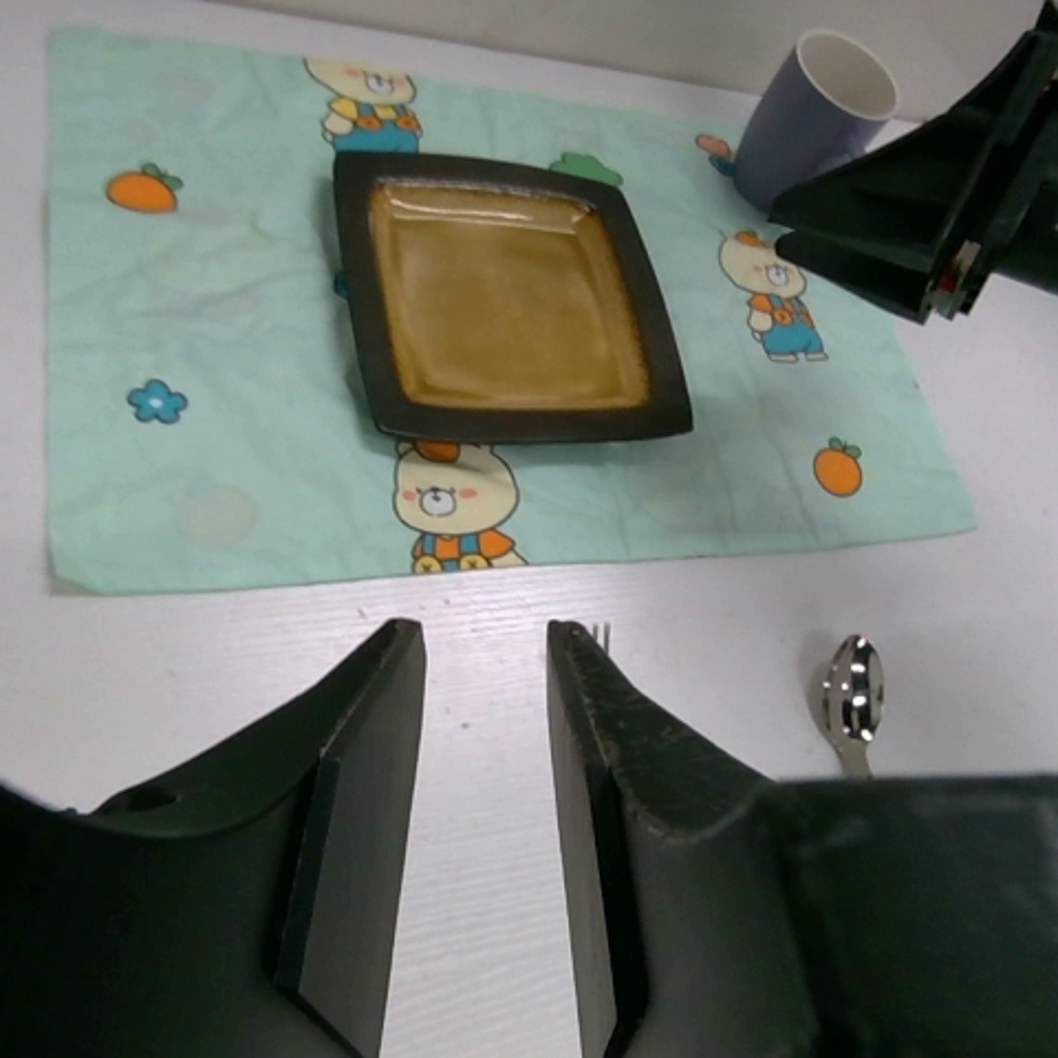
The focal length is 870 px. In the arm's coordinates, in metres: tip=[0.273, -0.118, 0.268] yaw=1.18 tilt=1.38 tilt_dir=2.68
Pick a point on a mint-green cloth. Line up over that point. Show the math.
Mint-green cloth: at (197, 439)
Going straight down, the gripper lands at: (310, 847)
Gap right in the picture ≈ -0.074 m
Gap up in the picture ≈ 0.186 m
Picture right, in the arm's axes = (cos(yaw), sin(yaw)) = (cos(1.18), sin(1.18)) = (0.381, 0.925)
Picture up, in the arm's axes = (-sin(yaw), cos(yaw)) = (-0.925, 0.381)
Move = gap right * picture right + gap up * picture up = -0.074 * (0.381, 0.925) + 0.186 * (-0.925, 0.381) = (-0.200, 0.002) m
Goal = tip + move = (0.273, -0.118) + (-0.200, 0.002) = (0.073, -0.116) m
Length of the move = sqrt((-0.200)^2 + 0.002^2) = 0.200 m
Lined up already (within 0.02 m)? 0.200 >= 0.02, so no
